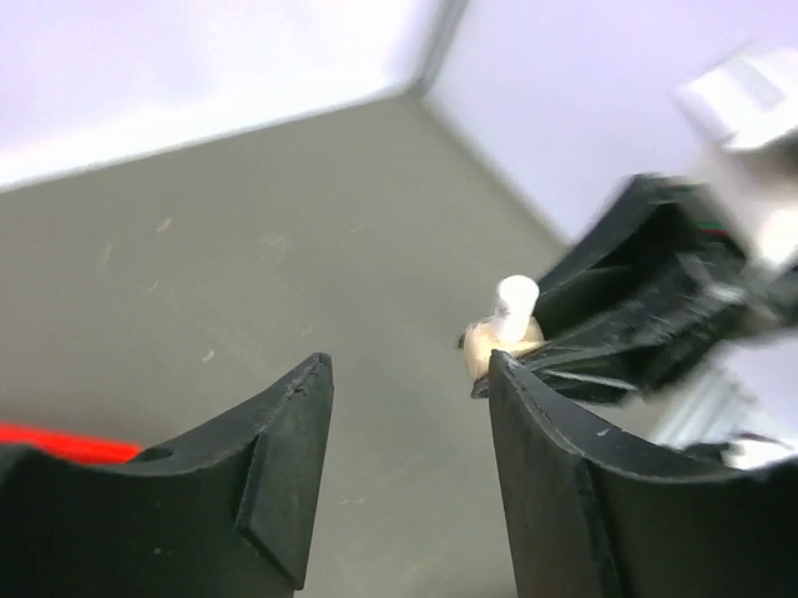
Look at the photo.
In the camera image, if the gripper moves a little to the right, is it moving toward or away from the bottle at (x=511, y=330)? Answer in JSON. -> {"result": "toward"}
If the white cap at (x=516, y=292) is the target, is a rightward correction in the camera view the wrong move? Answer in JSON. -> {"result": "no"}
